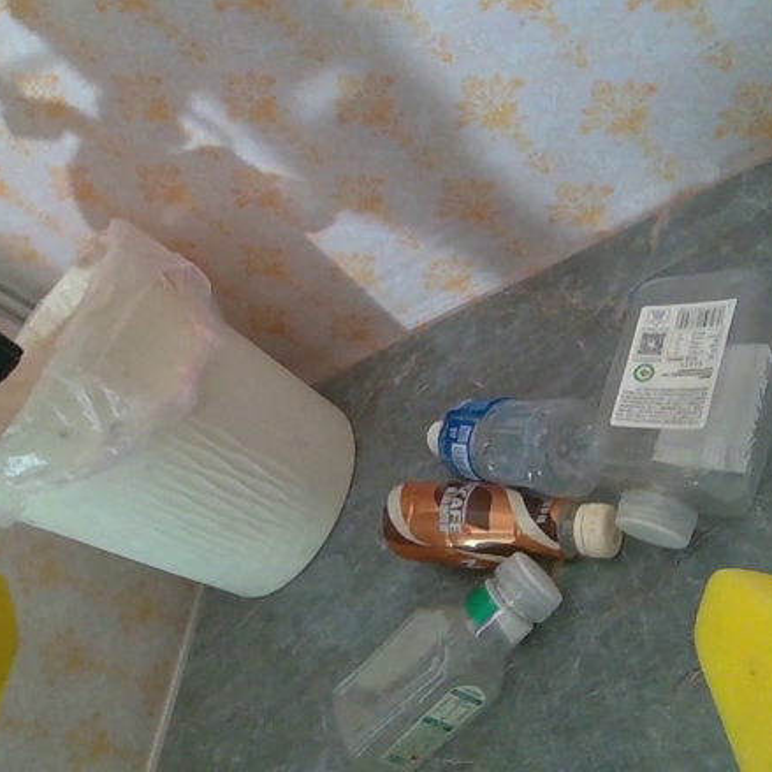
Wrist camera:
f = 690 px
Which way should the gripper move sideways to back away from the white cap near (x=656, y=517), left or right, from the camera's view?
left

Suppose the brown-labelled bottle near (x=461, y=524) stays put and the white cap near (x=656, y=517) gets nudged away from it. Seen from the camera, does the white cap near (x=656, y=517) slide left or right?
right

